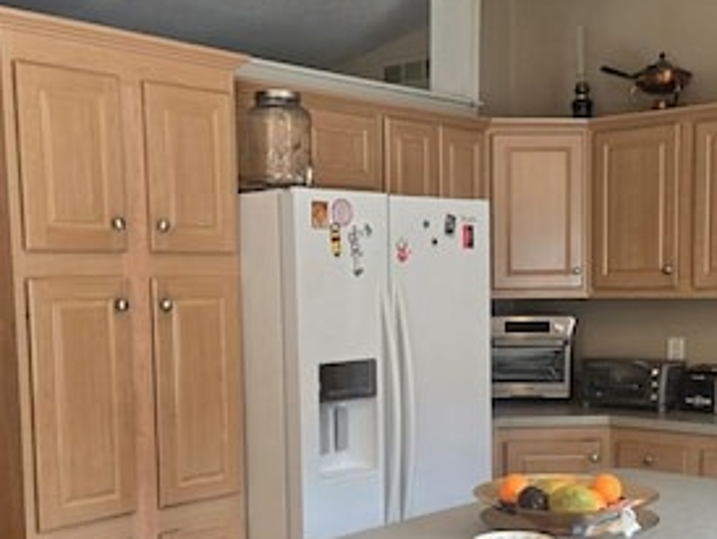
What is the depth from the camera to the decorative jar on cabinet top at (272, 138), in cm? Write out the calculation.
Opposite edges: (275, 88), (275, 188)
Real size parallel to the image plane ≈ 31.7 cm
Size in the image = 188 - 88 = 100 px
Focal length ≈ 1100 px
Distance = focal length · real size / size in the image = 1100 · 31.7 / 100 = 348.7 cm
